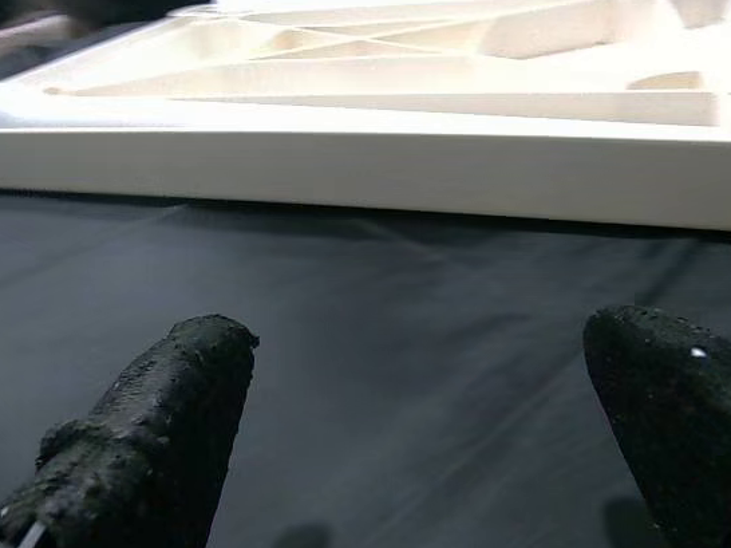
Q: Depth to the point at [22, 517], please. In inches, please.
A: roughly 2.2in
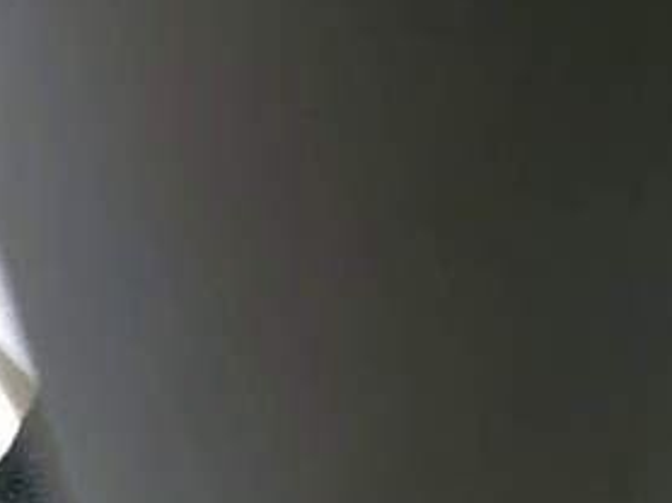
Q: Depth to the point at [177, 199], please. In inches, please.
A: roughly 2.0in
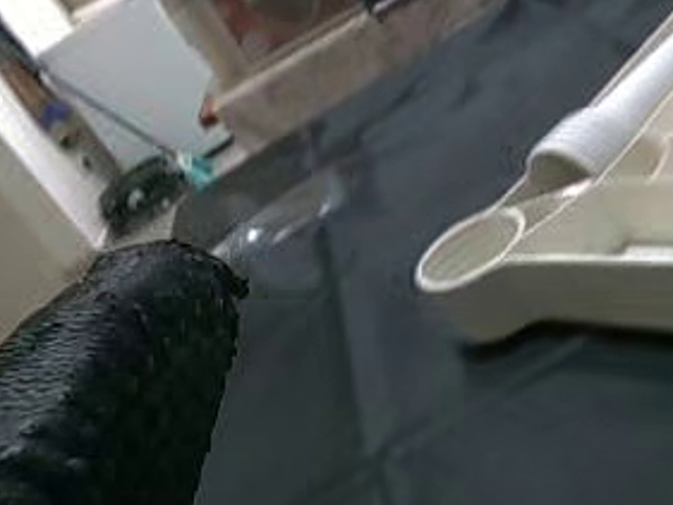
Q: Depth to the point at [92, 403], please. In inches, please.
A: roughly 2.9in
